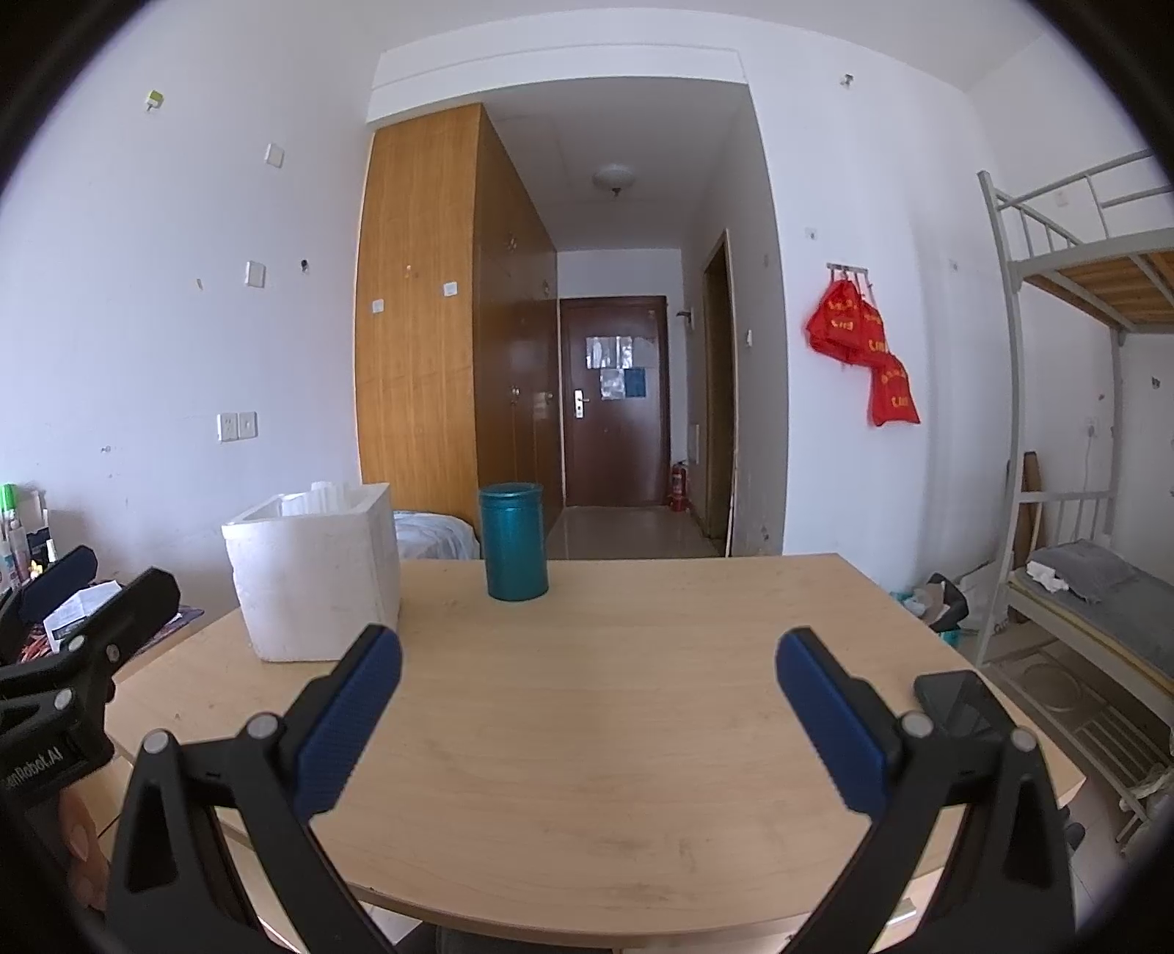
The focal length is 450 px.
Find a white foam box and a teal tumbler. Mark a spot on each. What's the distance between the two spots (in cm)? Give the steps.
White foam box: pixel (312, 577), depth ≈ 38.7 cm
Teal tumbler: pixel (511, 528), depth ≈ 56.4 cm
Gap in the image plane ≈ 18.6 cm
Depth gap = 56.4 - 38.7 = 17.7 cm
Straight-line distance = √(gap in the image plane² + depth gap²) = √(18.6² + 17.7²) = 25.7 cm
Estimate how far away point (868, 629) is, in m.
0.438
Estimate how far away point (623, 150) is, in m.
2.061
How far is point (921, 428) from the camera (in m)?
1.553
